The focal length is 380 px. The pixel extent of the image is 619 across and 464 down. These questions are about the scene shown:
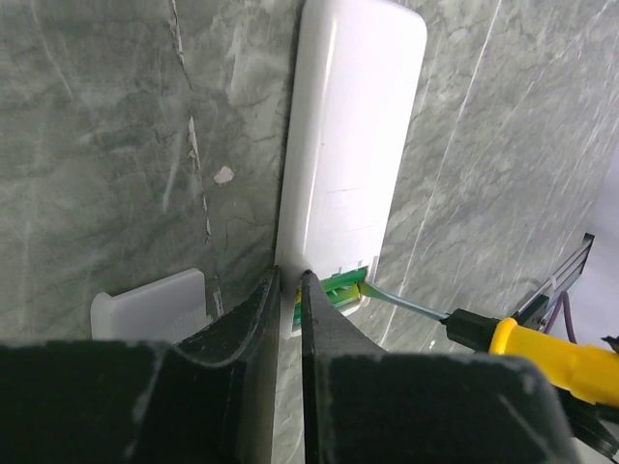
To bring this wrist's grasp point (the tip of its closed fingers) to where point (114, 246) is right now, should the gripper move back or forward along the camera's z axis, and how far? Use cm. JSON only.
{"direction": "back", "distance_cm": 3.8}

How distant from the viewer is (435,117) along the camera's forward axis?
0.20 m

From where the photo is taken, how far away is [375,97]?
14.1 cm

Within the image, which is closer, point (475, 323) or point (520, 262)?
point (475, 323)

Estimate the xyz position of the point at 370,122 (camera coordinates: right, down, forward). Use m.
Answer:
(0.024, -0.043, 0.144)

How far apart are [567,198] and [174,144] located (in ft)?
1.52

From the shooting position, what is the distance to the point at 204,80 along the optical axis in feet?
0.37

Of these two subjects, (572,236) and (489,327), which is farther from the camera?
(572,236)

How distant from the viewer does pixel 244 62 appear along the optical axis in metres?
0.12

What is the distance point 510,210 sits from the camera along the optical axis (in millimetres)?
320

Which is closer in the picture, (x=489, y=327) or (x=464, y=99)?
(x=489, y=327)

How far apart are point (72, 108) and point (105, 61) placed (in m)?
0.01

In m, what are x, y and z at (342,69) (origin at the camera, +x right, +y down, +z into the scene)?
(0.012, -0.056, 0.127)

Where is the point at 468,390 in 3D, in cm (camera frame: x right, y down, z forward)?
(1.4, 1.3, 3.2)

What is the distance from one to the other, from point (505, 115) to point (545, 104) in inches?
2.70

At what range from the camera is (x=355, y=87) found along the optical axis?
0.13 meters

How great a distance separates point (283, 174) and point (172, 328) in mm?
68

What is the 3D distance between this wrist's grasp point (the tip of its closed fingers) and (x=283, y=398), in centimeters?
8.2

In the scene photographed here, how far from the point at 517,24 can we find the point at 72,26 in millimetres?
237

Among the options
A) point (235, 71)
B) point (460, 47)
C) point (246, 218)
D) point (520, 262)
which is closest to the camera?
point (235, 71)

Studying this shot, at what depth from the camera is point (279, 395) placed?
0.19 meters

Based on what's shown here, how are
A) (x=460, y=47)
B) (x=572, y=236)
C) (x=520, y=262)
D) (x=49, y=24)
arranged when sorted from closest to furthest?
(x=49, y=24) → (x=460, y=47) → (x=520, y=262) → (x=572, y=236)

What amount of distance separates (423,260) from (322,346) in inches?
7.15

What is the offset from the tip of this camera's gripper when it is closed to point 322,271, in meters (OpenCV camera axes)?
(0.012, -0.002, 0.009)

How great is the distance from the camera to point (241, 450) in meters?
0.07

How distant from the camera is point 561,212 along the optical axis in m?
0.43

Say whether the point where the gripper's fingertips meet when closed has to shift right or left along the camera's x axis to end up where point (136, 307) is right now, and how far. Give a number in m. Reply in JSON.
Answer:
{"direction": "left", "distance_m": 0.047}
